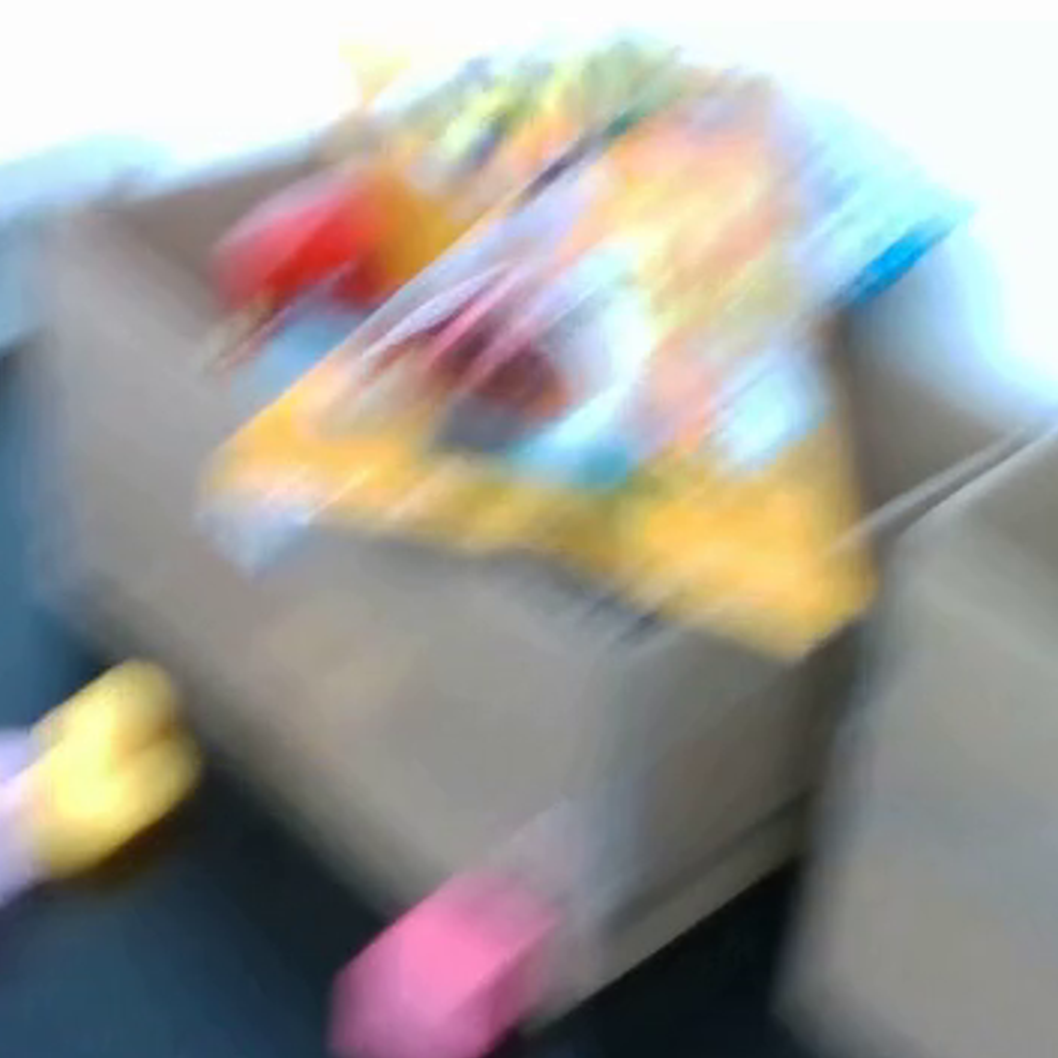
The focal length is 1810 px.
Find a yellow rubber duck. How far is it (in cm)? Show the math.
Location: (115, 765)
Opposite edges: (57, 707), (145, 832)
Span in pixels = √((145 − 57)² + (832 − 707)²) = 153 px
Actual span ≈ 5.1 cm
Distance = focal length × actual span ÷ span in pixels = 1810 × 5.1 ÷ 153 = 60.3 cm
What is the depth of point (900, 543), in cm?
57.6
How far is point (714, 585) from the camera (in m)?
0.51
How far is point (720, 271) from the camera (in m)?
0.52
